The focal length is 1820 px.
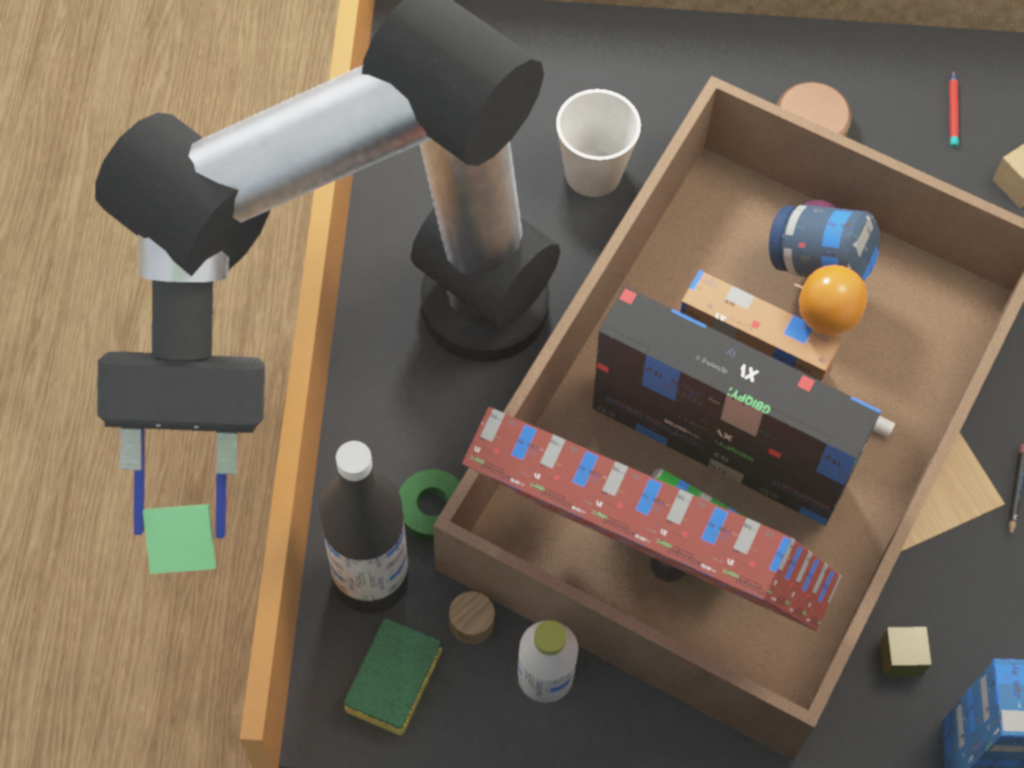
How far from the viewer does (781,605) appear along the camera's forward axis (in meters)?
1.544

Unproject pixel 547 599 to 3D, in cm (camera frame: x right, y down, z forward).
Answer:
(3.4, 20.6, 173.9)

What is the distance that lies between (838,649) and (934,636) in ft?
0.577

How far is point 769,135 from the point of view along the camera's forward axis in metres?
1.984

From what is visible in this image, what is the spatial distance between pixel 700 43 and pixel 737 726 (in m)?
0.821

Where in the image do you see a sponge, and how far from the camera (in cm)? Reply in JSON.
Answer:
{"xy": [393, 676], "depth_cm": 176.0}

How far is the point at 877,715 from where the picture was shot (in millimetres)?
1782

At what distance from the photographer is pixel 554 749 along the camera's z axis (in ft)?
5.777

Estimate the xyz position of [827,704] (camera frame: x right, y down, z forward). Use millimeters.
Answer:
(310, 315, 1786)

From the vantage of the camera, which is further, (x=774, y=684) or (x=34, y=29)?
(x=34, y=29)

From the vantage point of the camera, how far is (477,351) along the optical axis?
191.9 centimetres

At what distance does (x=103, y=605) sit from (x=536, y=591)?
1177mm

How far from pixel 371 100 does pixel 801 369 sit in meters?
0.591

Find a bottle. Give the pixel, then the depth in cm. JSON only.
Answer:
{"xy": [364, 533], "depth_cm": 164.1}

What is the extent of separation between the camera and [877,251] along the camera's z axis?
6.299 feet

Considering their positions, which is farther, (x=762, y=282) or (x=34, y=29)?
(x=34, y=29)

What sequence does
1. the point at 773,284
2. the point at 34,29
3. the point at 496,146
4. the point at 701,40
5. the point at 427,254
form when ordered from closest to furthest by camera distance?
1. the point at 496,146
2. the point at 427,254
3. the point at 773,284
4. the point at 701,40
5. the point at 34,29

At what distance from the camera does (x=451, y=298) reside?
1.918 metres

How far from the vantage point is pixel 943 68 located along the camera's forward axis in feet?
6.975
